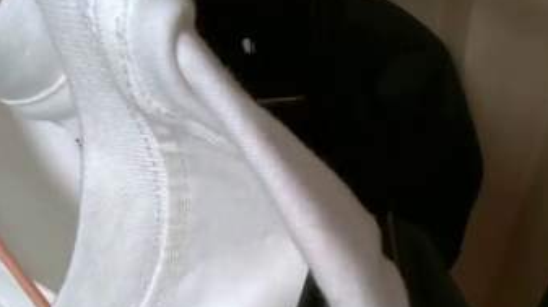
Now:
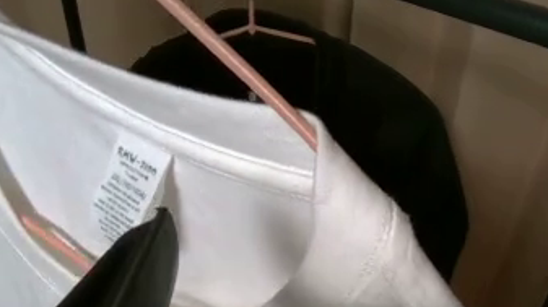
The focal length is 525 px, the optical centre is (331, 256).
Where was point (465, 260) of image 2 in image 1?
[479, 209]
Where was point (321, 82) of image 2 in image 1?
[320, 22]
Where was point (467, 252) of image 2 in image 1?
[481, 200]
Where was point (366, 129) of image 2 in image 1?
[371, 72]
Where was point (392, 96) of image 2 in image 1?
[398, 35]
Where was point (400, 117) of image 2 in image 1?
[407, 58]
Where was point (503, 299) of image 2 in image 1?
[519, 248]
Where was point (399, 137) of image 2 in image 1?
[406, 79]
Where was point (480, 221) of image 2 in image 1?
[494, 167]
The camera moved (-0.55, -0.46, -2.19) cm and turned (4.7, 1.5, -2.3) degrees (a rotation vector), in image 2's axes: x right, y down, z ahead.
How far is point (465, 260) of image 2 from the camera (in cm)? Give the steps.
Match in image 1: (479, 209)
Lens distortion: small
Without the rotation = (479, 209) rotated by (-4.7, -1.5, 2.3) degrees = (465, 258)
Shift in y = 258 - 260 = -2 px, too small to triangulate
Estimated depth ≈ 82.5 cm
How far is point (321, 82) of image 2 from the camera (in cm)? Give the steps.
Match in image 1: (320, 22)
Lens distortion: small
Without the rotation = (320, 22) rotated by (-4.7, -1.5, 2.3) degrees = (315, 71)
Shift in y = 71 - 82 = -11 px
Pixels from centre = 71 - 256 = -185 px
Depth = (focal length * move down - pixels from centre * move ahead) / shift = (525 * (-0.46) - (-185) * (-2.19)) / (-11) = (-241.5 - 405.15) / (-11) = -646.65 / (-11) = 58.8 cm
